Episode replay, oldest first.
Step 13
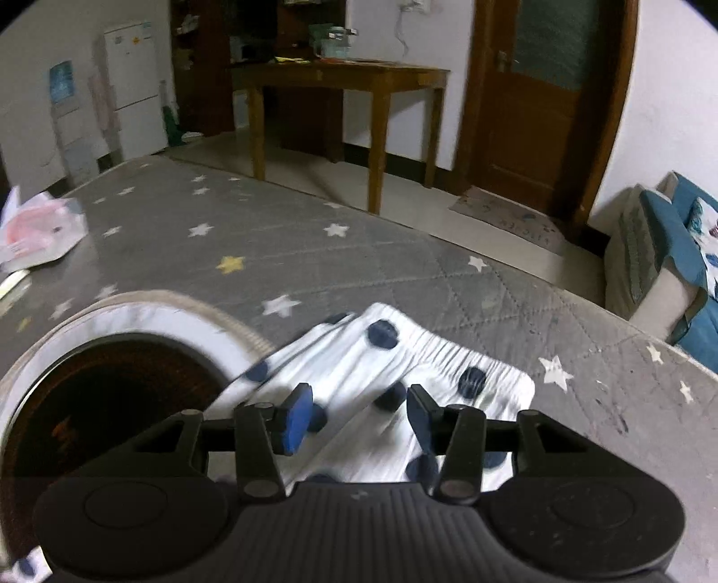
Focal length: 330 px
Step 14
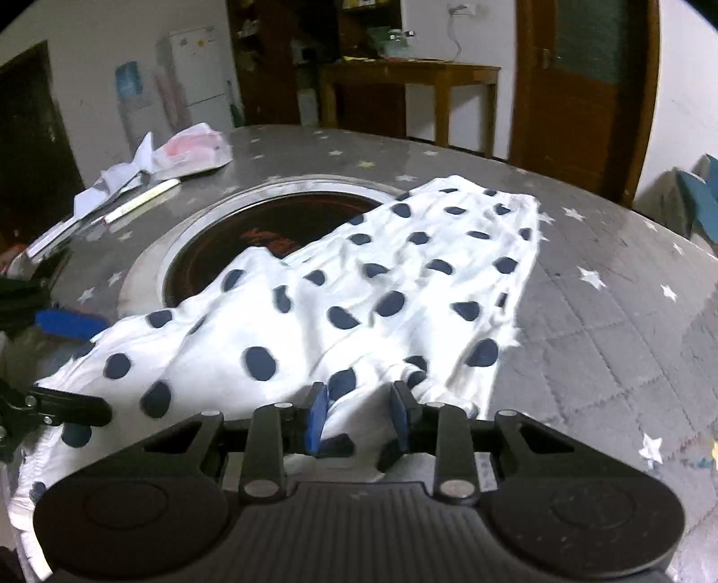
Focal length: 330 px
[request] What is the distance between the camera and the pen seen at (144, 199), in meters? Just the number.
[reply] 0.43
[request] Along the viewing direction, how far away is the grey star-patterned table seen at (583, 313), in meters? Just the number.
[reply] 0.21
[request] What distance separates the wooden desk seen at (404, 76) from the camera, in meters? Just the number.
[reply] 1.25
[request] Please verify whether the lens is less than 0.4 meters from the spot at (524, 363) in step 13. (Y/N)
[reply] Y
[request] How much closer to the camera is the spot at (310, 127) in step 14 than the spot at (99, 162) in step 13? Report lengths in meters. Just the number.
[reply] 1.67
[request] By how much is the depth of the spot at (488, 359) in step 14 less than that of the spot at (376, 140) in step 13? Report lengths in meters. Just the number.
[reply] 1.04
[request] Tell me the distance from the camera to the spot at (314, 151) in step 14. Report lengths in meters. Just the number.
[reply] 0.51
